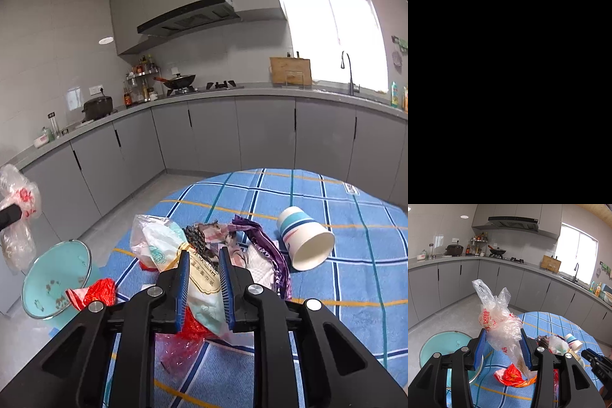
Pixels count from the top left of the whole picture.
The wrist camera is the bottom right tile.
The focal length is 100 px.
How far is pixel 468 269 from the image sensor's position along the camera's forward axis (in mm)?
1378

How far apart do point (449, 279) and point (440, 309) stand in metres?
0.454

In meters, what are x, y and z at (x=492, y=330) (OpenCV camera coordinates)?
(-0.020, 0.028, 0.107)

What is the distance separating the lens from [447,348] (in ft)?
1.058

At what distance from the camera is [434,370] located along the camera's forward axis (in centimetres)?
4.0

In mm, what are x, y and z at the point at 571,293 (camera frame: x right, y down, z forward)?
(942, -192, 1250)

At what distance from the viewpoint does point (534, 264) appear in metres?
1.781

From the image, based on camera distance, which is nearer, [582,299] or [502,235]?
[582,299]

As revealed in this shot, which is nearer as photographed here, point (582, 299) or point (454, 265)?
point (454, 265)

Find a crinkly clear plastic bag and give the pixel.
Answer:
(500,320)

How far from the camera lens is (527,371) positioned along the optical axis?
10.5cm

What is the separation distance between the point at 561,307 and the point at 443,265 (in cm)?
176.9

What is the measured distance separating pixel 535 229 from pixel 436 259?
1722 millimetres

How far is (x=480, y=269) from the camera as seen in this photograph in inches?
63.37

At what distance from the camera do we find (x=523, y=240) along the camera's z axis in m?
1.648

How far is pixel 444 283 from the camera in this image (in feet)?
3.382

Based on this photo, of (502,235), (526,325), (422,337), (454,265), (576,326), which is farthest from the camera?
(502,235)

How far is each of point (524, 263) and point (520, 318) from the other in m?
1.421
